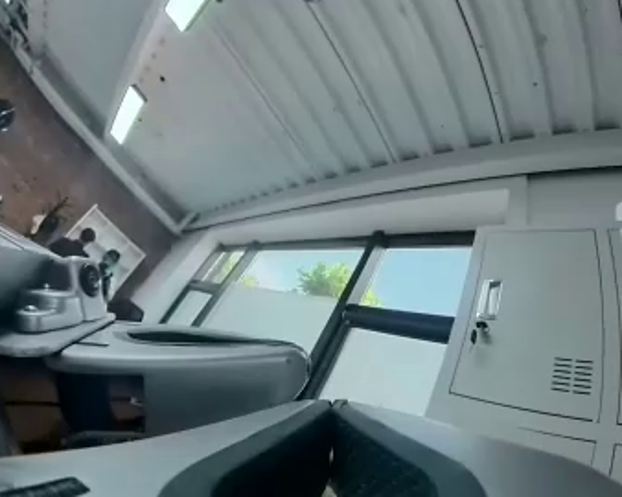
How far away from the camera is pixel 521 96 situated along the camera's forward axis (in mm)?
1113

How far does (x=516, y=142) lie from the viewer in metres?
1.278

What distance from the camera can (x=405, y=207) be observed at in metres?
1.729

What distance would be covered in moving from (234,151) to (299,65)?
126.4cm

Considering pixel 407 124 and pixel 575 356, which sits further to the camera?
pixel 407 124

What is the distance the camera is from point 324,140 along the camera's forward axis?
203.9 cm

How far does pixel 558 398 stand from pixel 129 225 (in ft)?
15.926

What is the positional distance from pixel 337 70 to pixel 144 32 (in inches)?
65.35

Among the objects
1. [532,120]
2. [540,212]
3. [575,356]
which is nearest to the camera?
[575,356]

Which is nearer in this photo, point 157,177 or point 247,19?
point 247,19

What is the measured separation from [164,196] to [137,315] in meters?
2.341

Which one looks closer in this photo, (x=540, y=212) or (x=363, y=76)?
(x=540, y=212)

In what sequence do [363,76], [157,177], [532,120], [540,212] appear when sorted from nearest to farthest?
[540,212], [532,120], [363,76], [157,177]

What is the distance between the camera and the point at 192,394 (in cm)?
9.1

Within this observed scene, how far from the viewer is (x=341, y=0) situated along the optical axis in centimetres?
120.8

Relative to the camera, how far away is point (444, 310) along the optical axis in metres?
1.387

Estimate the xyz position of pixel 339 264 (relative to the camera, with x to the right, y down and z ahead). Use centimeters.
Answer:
(22.6, 12.5, 219.9)

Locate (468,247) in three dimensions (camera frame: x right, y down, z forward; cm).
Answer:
(97.3, -1.1, 156.9)

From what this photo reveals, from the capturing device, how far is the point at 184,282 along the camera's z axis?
3576 millimetres

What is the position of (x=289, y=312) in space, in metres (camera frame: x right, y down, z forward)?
(-0.168, 0.493, 2.125)

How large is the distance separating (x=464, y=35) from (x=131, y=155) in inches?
179.98

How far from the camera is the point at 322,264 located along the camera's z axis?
2.328 metres

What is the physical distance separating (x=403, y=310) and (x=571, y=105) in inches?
57.21
